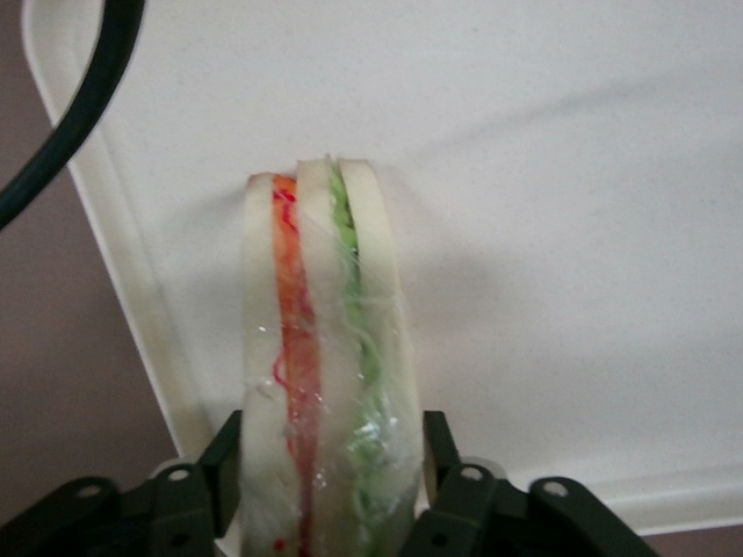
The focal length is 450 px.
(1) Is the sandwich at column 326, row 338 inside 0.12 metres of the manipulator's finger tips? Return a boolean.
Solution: True
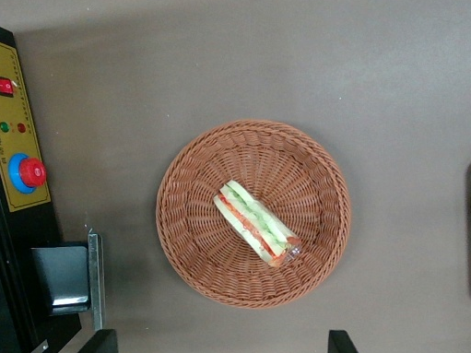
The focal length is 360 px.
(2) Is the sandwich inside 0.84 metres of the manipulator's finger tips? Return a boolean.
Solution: True
